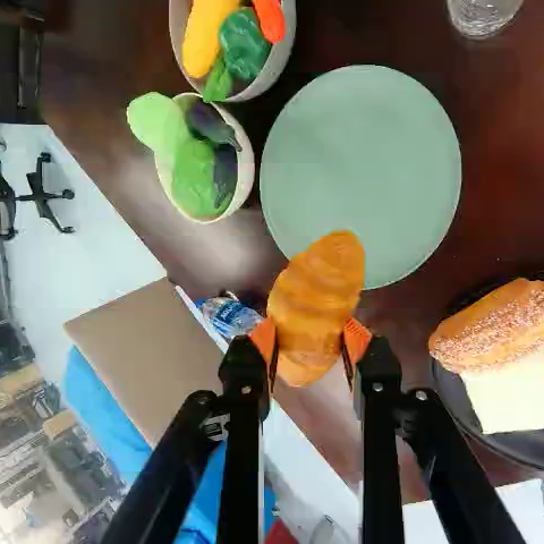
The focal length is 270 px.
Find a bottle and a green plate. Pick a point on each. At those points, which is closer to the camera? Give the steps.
Bottle: at (234, 320), depth ≈ 45.8 cm
Green plate: at (362, 158), depth ≈ 32.7 cm
Comparison: 32.7 < 45.8
Closer: green plate
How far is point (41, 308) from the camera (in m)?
3.264
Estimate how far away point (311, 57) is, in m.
0.322
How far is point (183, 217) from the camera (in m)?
0.502
